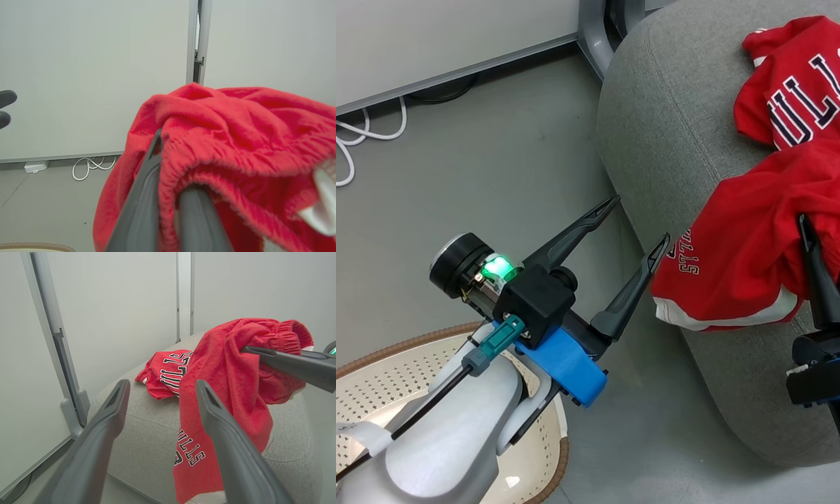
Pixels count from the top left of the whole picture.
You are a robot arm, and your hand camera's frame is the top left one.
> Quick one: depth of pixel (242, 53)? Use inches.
26.6 in.
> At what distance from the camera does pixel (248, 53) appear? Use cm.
67.6 cm.
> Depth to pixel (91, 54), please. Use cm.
62.1 cm.
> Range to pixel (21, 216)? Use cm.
61.7 cm.
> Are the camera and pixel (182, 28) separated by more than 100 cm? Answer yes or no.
No.
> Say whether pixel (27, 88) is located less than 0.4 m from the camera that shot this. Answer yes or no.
No.
